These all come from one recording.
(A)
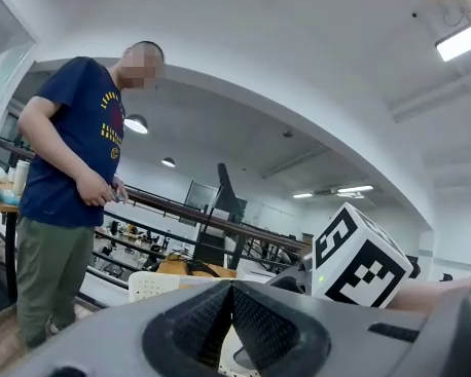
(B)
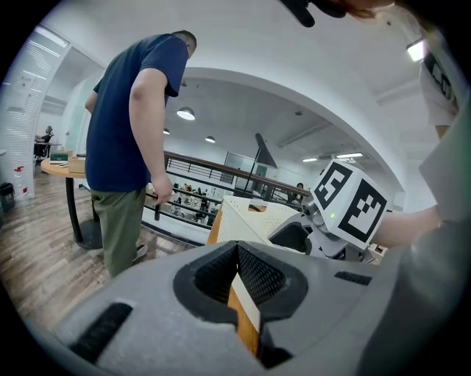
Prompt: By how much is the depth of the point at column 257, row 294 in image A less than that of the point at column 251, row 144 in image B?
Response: 5.47 meters.

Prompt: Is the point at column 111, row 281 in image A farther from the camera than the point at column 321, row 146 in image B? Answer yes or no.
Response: No.

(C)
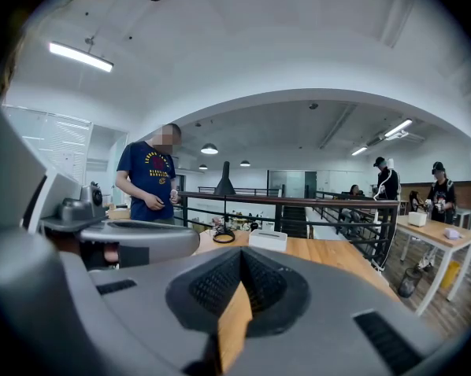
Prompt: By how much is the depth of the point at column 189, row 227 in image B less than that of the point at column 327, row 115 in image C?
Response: 1.19 meters.

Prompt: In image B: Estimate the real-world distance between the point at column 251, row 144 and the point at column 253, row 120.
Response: 1.68 meters.

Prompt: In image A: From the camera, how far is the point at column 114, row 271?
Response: 2.88 meters.

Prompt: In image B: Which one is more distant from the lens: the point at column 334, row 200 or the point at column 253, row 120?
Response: The point at column 253, row 120.

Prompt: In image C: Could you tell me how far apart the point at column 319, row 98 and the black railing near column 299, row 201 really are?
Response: 1.20 meters.

